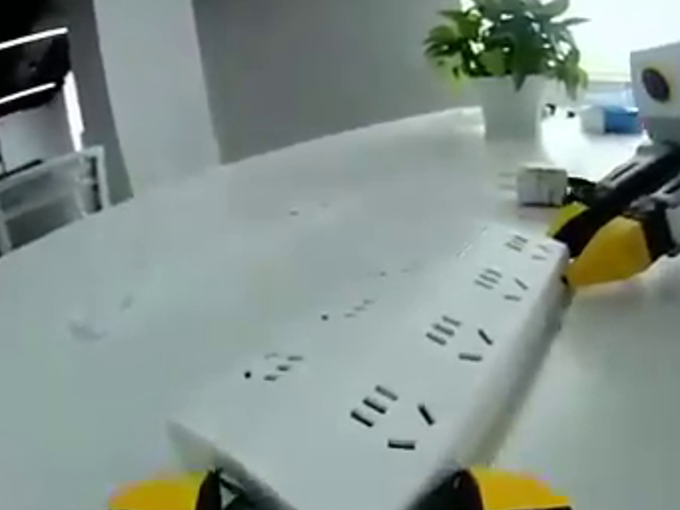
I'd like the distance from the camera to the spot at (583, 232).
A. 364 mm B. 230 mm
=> B. 230 mm
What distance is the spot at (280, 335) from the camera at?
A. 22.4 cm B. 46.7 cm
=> A. 22.4 cm
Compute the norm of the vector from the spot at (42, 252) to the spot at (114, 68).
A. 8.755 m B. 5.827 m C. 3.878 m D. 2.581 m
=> D. 2.581 m
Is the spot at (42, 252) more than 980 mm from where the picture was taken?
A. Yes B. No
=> B. No
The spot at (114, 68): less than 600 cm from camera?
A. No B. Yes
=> B. Yes
